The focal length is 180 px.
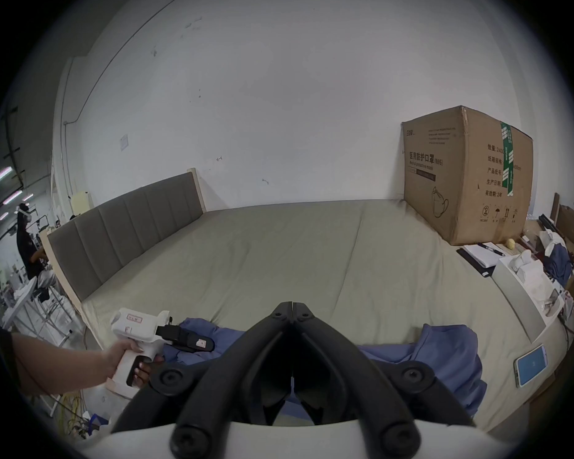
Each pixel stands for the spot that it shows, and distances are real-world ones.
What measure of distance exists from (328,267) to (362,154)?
811 millimetres

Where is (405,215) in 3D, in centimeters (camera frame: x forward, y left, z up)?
(74.6, -59.0, 7.2)

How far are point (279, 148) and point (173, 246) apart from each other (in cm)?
86.9

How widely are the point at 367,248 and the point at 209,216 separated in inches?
43.65

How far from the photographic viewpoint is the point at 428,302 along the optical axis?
0.29m

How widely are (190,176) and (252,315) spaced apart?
1.24m

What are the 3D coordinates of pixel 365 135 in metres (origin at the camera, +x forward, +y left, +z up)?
(0.899, -0.470, 0.574)

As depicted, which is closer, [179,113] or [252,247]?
[252,247]

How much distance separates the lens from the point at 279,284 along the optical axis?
0.46m

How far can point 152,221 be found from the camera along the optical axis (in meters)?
0.88

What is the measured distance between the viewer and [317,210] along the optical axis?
3.147 ft

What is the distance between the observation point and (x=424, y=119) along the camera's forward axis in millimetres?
527

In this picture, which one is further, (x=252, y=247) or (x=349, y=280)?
(x=252, y=247)

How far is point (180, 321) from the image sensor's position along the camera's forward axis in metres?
0.35

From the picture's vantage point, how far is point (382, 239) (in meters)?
0.58

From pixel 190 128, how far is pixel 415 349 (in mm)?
1693

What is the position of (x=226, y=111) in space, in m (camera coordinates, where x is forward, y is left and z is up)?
(1.016, 0.433, 0.833)

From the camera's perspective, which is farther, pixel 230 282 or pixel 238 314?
pixel 230 282

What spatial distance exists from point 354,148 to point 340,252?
74.1 centimetres

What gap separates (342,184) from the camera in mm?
1068

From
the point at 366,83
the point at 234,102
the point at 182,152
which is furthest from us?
the point at 182,152

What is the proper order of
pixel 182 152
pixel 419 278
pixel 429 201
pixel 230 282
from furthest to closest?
pixel 182 152 → pixel 429 201 → pixel 230 282 → pixel 419 278

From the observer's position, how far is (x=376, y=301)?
0.35 metres
